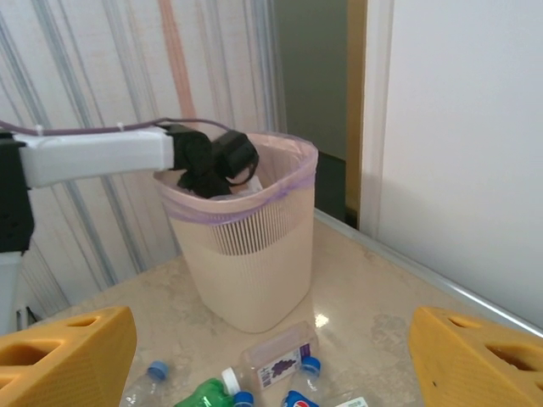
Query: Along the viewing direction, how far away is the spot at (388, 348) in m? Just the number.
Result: 0.57
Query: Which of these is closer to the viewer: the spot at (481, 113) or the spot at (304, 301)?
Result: spot at (481, 113)
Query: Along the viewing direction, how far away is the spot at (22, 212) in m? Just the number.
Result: 0.37
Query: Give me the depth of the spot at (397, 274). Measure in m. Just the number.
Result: 0.72
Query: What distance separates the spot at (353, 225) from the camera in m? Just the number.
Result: 0.98
